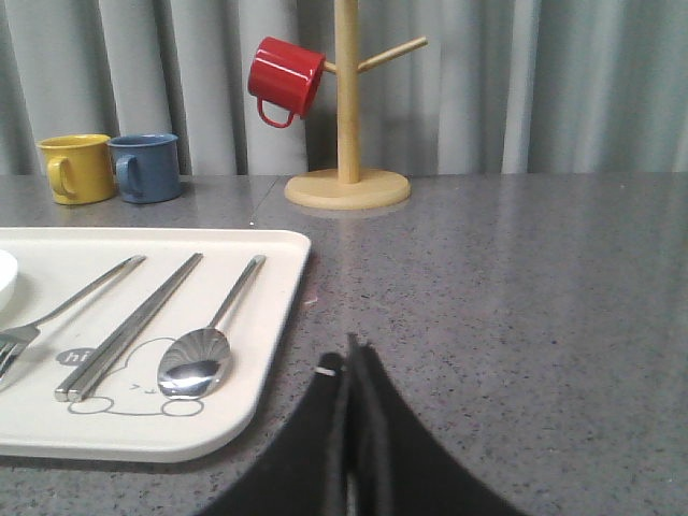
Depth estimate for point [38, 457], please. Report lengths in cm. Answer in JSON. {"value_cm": 23.7}
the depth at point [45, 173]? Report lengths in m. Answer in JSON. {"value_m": 0.737}
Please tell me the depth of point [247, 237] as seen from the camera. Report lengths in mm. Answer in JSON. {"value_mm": 468}
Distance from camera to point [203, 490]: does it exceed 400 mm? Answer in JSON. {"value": false}
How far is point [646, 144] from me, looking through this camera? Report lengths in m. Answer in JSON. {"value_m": 0.687}
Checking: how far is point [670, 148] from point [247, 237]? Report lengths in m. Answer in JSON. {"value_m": 0.558}
